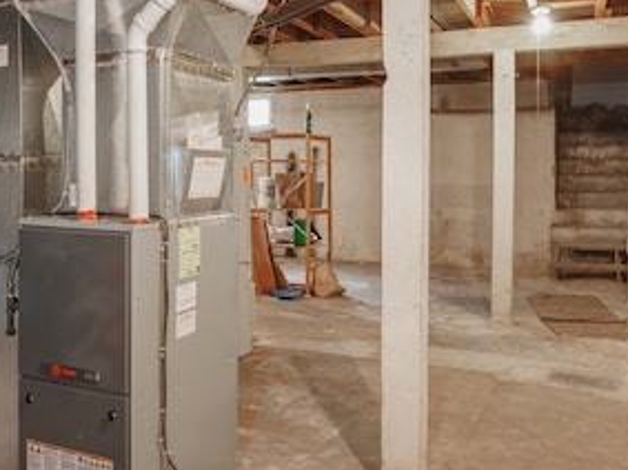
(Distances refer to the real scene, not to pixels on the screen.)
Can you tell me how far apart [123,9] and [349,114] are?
24.1 ft

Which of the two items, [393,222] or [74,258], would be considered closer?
[74,258]

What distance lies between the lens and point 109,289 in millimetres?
2113

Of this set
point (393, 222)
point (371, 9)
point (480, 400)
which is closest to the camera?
point (393, 222)

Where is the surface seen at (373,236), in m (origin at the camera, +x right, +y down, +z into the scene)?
(0.73, -0.01, 9.50)

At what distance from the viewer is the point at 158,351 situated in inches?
88.6

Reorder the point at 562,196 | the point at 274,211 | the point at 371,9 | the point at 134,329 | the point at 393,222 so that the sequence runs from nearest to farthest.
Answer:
the point at 134,329, the point at 393,222, the point at 371,9, the point at 274,211, the point at 562,196

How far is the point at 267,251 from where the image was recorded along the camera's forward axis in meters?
6.89

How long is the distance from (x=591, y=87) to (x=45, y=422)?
8.35m

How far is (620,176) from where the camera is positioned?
28.8ft

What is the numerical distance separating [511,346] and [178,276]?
11.4 feet

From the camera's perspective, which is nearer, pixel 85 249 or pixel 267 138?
pixel 85 249

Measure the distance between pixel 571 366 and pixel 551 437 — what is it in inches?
53.5

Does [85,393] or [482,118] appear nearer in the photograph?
[85,393]

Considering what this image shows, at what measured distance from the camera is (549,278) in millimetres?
8493

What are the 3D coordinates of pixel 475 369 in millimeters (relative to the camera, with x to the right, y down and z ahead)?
(959, 806, 4597)

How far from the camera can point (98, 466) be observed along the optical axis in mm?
2186

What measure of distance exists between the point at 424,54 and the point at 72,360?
164 cm

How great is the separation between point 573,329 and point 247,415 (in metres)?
3.20

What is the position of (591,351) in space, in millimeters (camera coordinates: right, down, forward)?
(1816, 760, 5133)

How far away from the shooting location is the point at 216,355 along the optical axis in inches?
102

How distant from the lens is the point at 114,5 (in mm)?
2235

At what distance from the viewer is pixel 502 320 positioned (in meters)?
5.98
